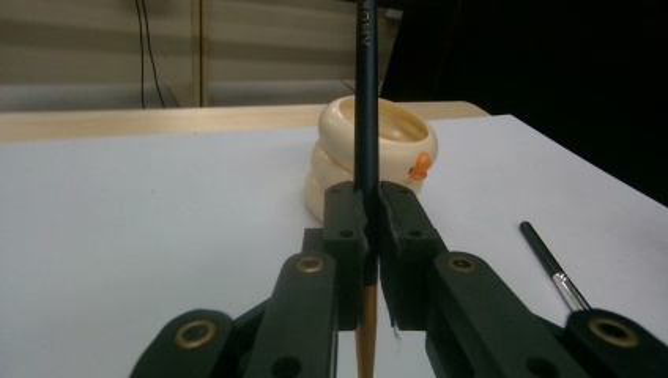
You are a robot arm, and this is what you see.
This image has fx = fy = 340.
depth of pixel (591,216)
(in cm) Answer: 43.6 centimetres
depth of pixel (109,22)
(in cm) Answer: 111.0 centimetres
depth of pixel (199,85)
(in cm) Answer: 141.3 centimetres
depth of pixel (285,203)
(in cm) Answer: 31.9 centimetres
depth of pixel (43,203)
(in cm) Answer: 25.6 centimetres
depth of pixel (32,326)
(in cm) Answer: 18.9 centimetres
